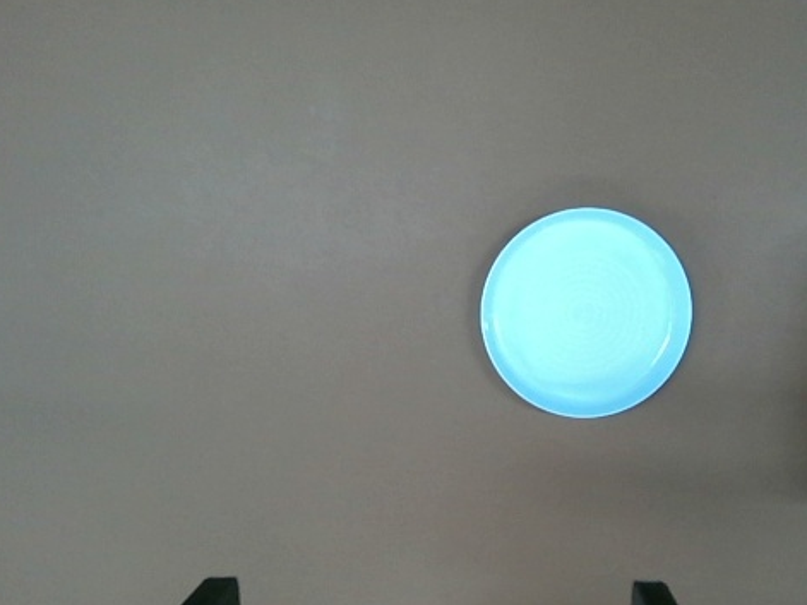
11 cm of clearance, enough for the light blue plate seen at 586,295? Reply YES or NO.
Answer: NO
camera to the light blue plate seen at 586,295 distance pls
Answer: 0.599 m
